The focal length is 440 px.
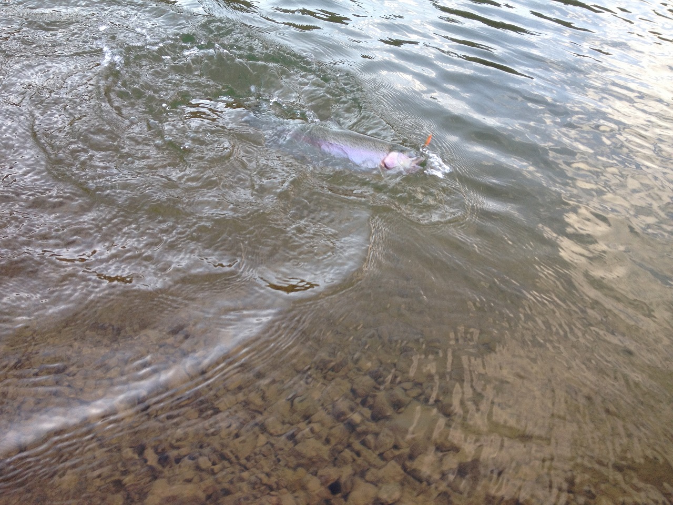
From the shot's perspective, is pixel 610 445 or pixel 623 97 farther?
pixel 623 97

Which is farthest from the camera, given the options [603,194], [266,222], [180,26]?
[180,26]

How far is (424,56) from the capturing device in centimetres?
689

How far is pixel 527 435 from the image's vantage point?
217cm

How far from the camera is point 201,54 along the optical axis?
5062 mm

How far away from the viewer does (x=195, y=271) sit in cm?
273

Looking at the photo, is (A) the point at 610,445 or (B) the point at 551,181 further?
(B) the point at 551,181

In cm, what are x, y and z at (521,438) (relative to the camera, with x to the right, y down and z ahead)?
(91, 91, 216)

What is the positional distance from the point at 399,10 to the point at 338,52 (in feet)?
10.7

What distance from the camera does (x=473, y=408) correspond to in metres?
2.25

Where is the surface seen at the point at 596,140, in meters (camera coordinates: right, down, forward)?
(3.01, -1.29, 5.09)

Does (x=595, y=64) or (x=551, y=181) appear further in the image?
(x=595, y=64)

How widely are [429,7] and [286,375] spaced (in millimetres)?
9125

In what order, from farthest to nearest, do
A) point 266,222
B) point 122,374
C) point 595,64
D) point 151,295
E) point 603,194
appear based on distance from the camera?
point 595,64
point 603,194
point 266,222
point 151,295
point 122,374

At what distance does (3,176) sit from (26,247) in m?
0.79

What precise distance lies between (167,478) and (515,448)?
159cm

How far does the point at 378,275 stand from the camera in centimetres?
296

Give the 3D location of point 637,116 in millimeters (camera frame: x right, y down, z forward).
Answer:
(3953, -1785, 5777)

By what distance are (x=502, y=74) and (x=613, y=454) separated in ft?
19.3

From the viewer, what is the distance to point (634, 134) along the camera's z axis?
211 inches

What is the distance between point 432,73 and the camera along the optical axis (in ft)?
21.0

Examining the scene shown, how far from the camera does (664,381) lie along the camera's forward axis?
2.57 meters

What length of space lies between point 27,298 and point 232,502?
159 cm
